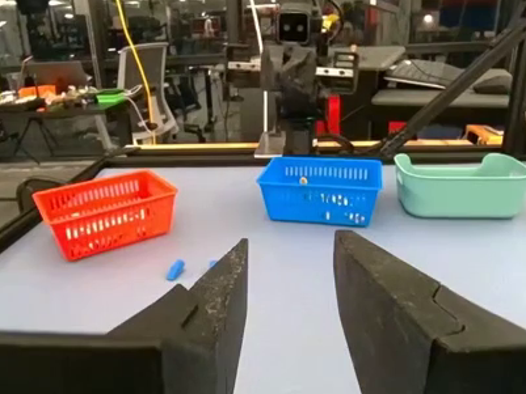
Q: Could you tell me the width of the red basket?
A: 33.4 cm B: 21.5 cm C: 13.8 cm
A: C
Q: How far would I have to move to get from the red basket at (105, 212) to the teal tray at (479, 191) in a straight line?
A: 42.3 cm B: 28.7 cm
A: A
